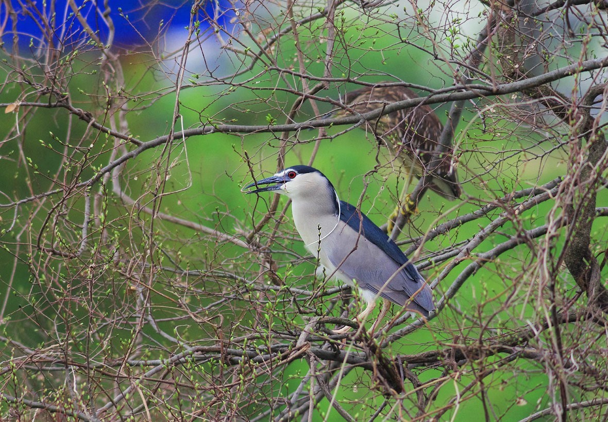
the black-crowned night heron near column 350, row 243 depth from viewpoint: 6.5 feet
